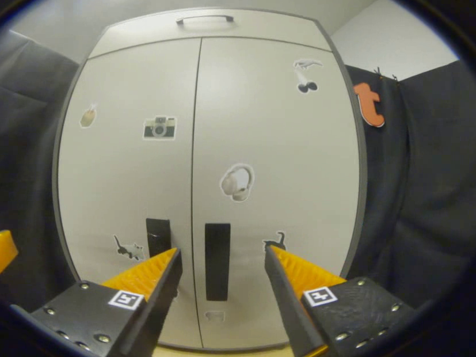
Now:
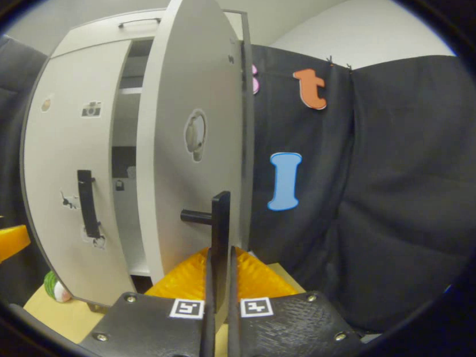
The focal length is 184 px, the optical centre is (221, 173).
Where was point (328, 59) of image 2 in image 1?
[377, 71]
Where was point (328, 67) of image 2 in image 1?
[378, 80]
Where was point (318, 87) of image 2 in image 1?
[375, 102]
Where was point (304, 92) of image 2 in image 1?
[364, 109]
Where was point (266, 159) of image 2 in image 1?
hidden
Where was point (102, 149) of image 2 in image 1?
moved
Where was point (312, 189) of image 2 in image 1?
[375, 210]
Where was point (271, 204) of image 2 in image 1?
hidden
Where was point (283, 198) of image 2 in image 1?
hidden
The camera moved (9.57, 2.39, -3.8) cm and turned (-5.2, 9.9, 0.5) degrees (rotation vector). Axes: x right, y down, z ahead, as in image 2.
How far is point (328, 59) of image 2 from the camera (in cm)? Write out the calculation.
In image 1: (377, 71)
Lens distortion: too large to triangulate
Depth by eye ≈ 47.6 cm
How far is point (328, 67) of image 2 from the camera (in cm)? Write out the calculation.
In image 1: (378, 80)
Lens distortion: too large to triangulate
Depth by eye ≈ 46.8 cm
